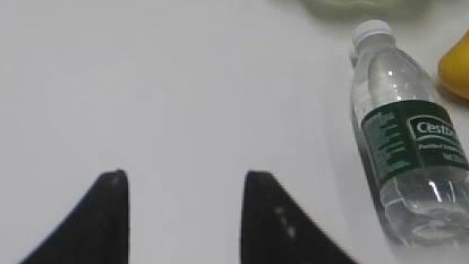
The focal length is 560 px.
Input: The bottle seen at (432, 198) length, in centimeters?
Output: Roughly 17.6 centimeters at its longest.
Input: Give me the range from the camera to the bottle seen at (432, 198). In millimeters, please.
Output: 337 millimeters.
